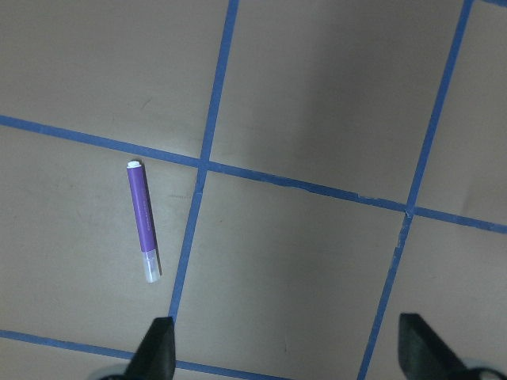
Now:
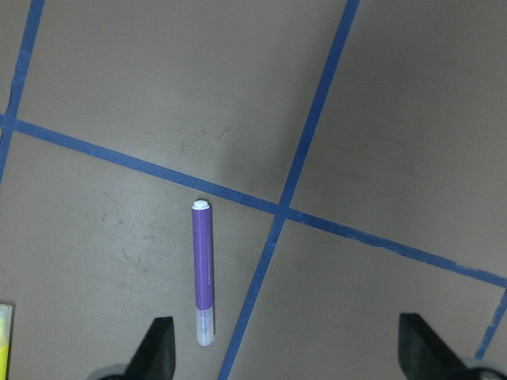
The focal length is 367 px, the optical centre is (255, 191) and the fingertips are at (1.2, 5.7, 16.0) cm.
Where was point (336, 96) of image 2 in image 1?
[235, 63]
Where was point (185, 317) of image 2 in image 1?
[134, 260]
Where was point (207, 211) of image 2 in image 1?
[140, 169]
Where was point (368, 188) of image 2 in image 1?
[273, 138]
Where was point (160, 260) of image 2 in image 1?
[108, 215]
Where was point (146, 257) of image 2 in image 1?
[95, 214]
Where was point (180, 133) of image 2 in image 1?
[110, 107]
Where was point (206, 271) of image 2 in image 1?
[145, 219]
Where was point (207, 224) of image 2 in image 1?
[140, 180]
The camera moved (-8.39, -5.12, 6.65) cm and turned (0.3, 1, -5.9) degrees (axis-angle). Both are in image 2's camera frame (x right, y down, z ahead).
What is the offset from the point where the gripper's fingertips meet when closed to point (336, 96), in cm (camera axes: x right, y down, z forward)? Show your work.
In image 1: (235, 63)
Lens distortion: small
With the camera's turn undone = (235, 63) rotated by (-0.3, -1, 5.9) degrees = (242, 63)
Shift in x = 242 - 336 = -94 px
Pixels from centre = 242 - 255 = -13 px
Depth = (focal length * move right - pixels from centre * move ahead) / shift = (367 * (-8.39) - (-13) * 6.65) / (-94) = (-3079.13 - (-86.45)) / (-94) = -2992.68 / (-94) = 31.8 cm
Right of the camera = (x - centre x) * depth / focal length = (336 - 255) * 31.8 / 367 = 7.0 cm
Down from the camera = (y - centre y) * depth / focal length = (96 - 191) * 31.8 / 367 = -8.2 cm
Offset = (right, down, depth) - fingertips = (7.0, -8.2, 31.8) - (1.2, 5.7, 16.0) = (5.8, -13.9, 15.8) cm
If I closed now, would that point be between the fingertips? no
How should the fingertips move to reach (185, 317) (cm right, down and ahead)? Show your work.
In image 1: (134, 260)
Lens distortion: small
With the camera's turn undone = (134, 260) rotated by (-0.3, -1, 5.9) degrees = (120, 249)
Shift in y = 249 - 317 = -68 px
Pixels from centre = 249 - 191 = 58 px
Depth = (focal length * move down - pixels from centre * move ahead) / shift = (367 * (-5.12) - 58 * 6.65) / (-68) = (-1879.04 - 385.7) / (-68) = -2264.74 / (-68) = 33.3 cm
Right of the camera = (x - centre x) * depth / focal length = (185 - 255) * 33.3 / 367 = -6.4 cm
Down from the camera = (y - centre y) * depth / focal length = (317 - 191) * 33.3 / 367 = 11.4 cm
Offset = (right, down, depth) - fingertips = (-6.4, 11.4, 33.3) - (1.2, 5.7, 16.0) = (-7.6, 5.7, 17.3) cm
If I closed now, would that point be between the fingertips? no
